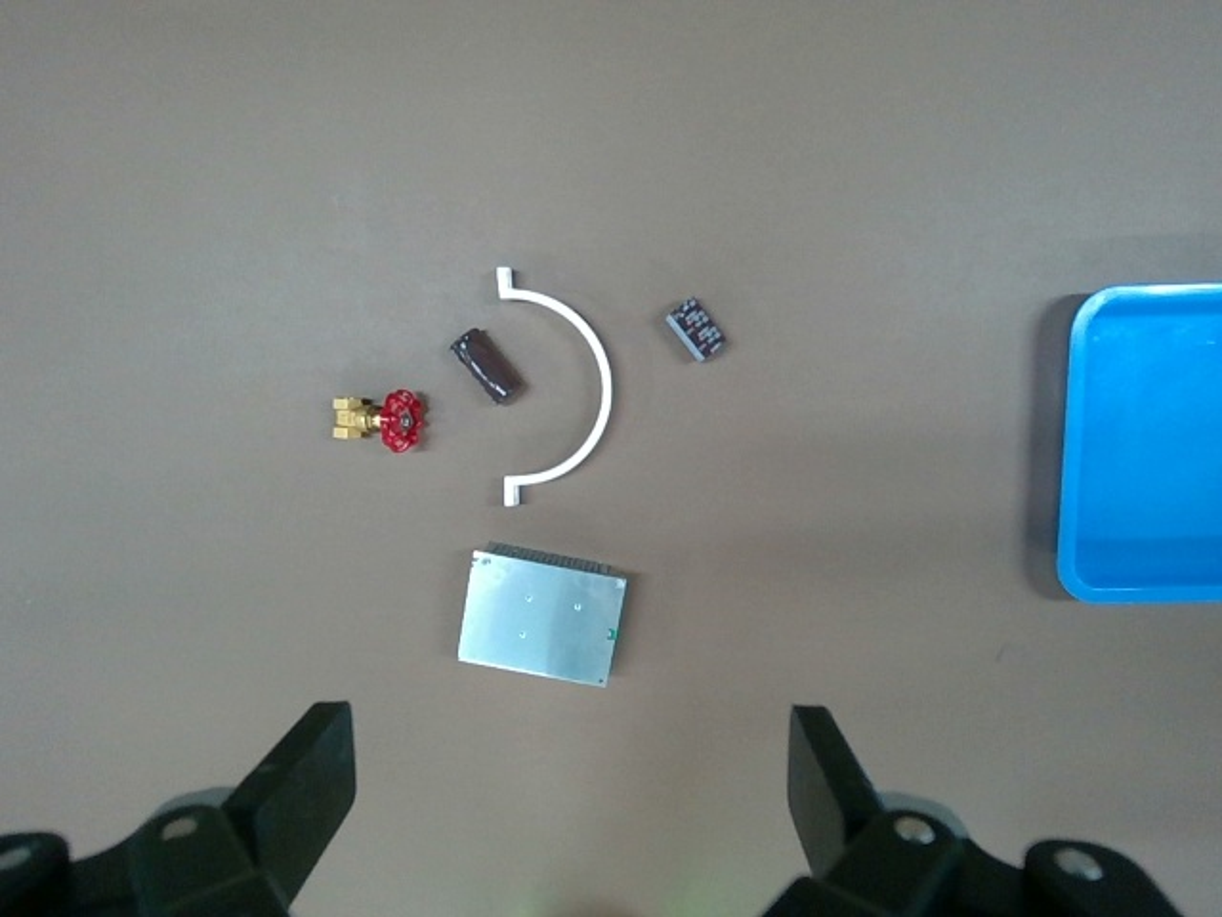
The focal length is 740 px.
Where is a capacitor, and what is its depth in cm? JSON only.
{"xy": [485, 367], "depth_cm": 60.8}
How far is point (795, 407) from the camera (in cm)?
63.4
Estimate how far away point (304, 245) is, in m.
0.622
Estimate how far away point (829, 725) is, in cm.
13.9
